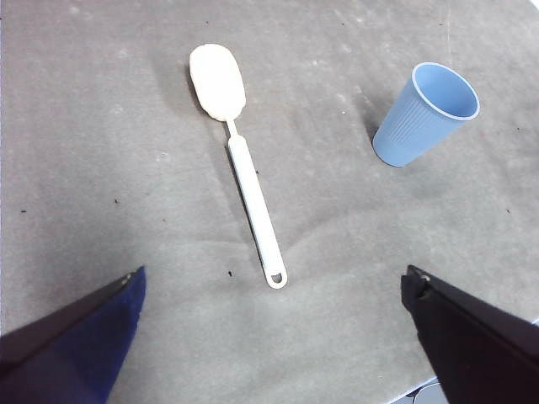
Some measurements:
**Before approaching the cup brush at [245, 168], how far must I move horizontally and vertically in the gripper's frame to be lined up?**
3 cm left / 3 cm down

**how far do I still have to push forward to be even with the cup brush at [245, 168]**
26 cm

